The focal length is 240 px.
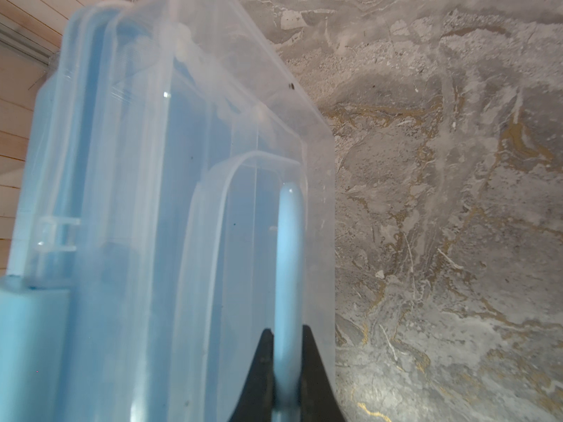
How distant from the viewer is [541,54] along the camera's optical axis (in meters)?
0.149

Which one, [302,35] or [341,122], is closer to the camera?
[341,122]

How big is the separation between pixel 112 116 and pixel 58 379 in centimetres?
7.8

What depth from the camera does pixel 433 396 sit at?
155mm

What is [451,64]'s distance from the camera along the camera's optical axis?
0.561ft

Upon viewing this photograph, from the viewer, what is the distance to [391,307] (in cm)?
17.2

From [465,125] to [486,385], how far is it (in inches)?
6.11

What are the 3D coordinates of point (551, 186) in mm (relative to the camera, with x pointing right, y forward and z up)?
(159, 140, 14)

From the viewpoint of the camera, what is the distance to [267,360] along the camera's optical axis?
0.074m

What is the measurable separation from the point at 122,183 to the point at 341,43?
219 mm

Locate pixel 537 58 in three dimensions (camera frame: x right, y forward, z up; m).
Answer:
(0.162, 0.149, 0.091)

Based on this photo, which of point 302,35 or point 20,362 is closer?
point 20,362

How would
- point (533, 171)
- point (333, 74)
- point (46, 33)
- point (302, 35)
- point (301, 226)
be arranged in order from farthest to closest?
1. point (46, 33)
2. point (302, 35)
3. point (333, 74)
4. point (533, 171)
5. point (301, 226)

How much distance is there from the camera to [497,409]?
141mm

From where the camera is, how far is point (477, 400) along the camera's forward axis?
0.145m

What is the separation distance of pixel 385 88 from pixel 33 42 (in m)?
0.885

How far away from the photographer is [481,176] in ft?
0.512
